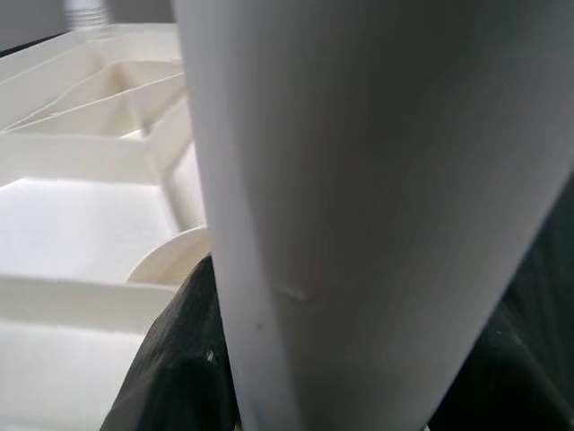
How far does the camera sit from the spot at column 439, row 21?
A) 0.9 inches
B) 1.6 inches
C) 0.3 inches
D) 0.5 inches
B) 1.6 inches
How far off is the spot at column 296, row 30 from the spot at column 219, row 328?
A) 1.8 inches
B) 7.1 inches
C) 3.6 inches
A) 1.8 inches
Distance of the spot at column 441, row 173 from the lens?
A) 2.0 inches
B) 3.7 inches
A) 2.0 inches
Work out how far the spot at column 296, row 30 is from the camera's viewpoint.
A) 0.5 inches
B) 1.8 inches
C) 0.9 inches
B) 1.8 inches
Could you estimate how far the spot at column 383, row 170 is from the camera?
A) 3.0 inches
B) 2.0 inches
C) 1.3 inches
B) 2.0 inches
Report the depth value at the spot at column 473, row 75.
A) 1.8 inches
B) 1.1 inches
C) 2.8 inches
A) 1.8 inches
How much distance separates the camera from the spot at column 499, row 65?
A) 4.9 inches
B) 8.2 inches
C) 2.9 inches
D) 1.8 inches
D) 1.8 inches
